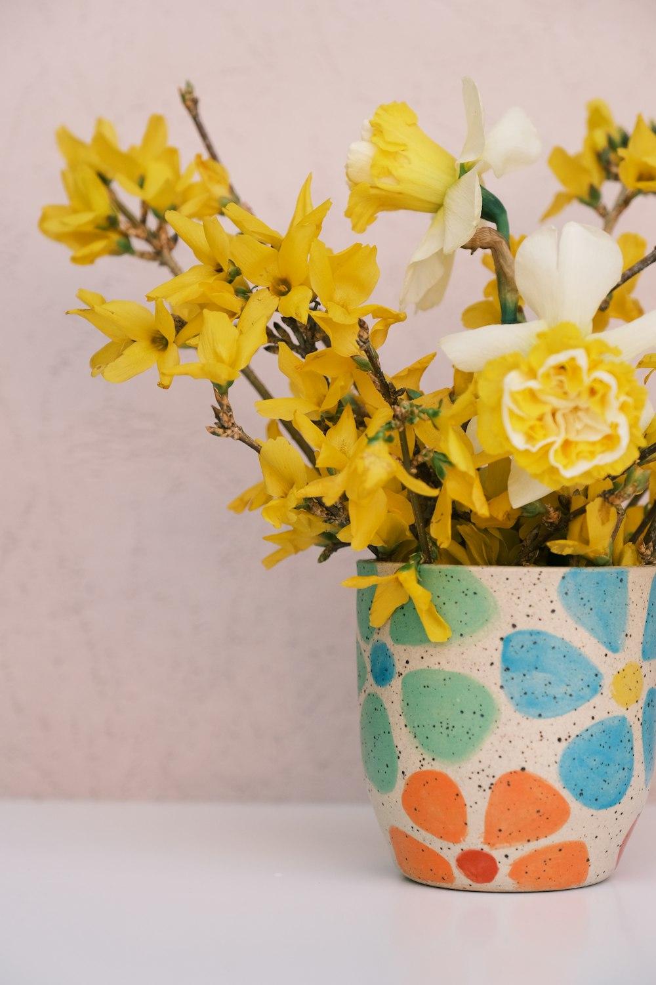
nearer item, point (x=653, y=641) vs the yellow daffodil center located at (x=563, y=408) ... The yellow daffodil center located at (x=563, y=408)
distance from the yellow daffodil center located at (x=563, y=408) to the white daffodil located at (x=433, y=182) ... 4.0 inches
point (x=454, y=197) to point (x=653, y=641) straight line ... 6.3 inches
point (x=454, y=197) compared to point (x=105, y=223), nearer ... Point (x=454, y=197)
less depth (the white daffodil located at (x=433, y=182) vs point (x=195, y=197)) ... The white daffodil located at (x=433, y=182)
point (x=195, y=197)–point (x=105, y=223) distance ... 1.4 inches
